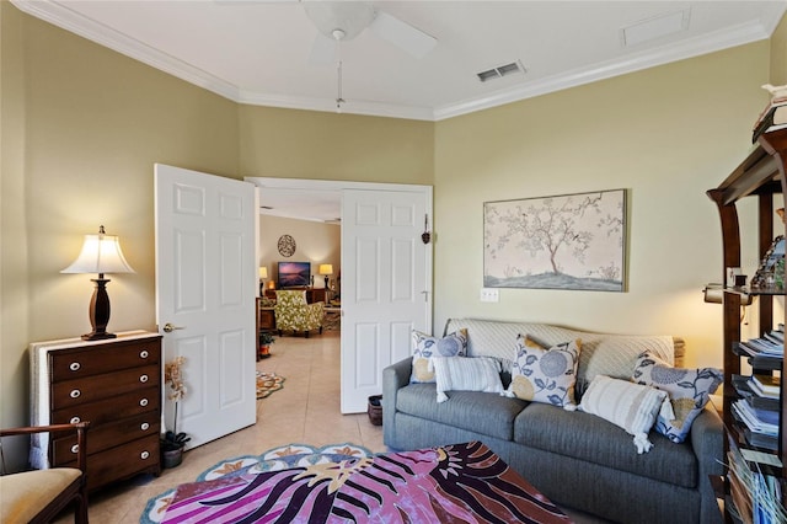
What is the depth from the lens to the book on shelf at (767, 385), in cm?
139.7
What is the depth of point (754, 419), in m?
1.393
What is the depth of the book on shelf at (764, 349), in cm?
143.1
